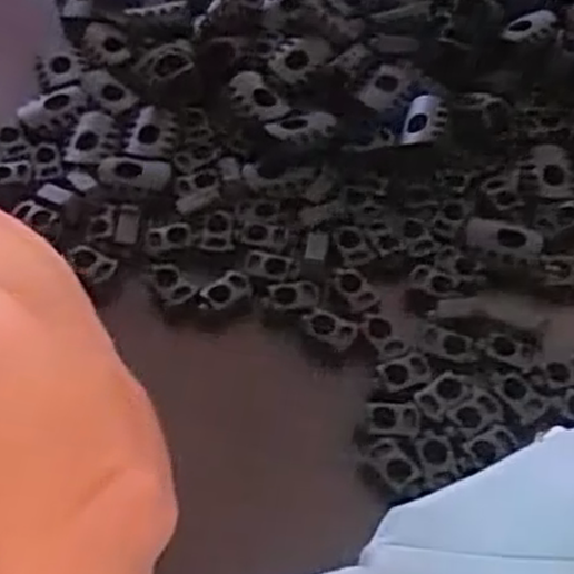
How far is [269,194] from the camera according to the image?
0.26 m

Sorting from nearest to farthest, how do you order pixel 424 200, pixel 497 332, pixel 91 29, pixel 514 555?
pixel 514 555
pixel 497 332
pixel 424 200
pixel 91 29

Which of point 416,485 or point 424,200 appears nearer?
point 416,485

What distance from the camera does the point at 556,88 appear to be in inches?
10.37

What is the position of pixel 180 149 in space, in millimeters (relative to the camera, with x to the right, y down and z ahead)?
(-32, -42, 267)

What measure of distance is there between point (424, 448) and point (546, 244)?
0.07 m

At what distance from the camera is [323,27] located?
0.28 metres

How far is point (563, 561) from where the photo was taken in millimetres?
197

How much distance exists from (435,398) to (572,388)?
0.04 meters

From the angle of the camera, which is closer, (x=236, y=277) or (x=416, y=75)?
(x=236, y=277)

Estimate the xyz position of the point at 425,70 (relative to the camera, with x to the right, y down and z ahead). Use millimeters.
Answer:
(43, -67, 268)

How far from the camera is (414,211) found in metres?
0.25

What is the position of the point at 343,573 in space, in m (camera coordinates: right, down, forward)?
(0.013, 0.063, 0.198)

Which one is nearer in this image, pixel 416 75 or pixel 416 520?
pixel 416 520

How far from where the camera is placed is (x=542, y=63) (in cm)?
26.6

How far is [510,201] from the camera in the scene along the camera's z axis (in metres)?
0.25

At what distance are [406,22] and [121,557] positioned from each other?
0.741ft

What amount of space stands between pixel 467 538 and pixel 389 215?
0.09m

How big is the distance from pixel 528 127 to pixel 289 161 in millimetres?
73

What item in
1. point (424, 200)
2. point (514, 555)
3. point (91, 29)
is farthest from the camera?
point (91, 29)

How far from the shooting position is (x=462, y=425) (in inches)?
8.50

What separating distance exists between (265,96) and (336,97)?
2.1 cm

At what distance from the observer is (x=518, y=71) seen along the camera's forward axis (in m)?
0.27
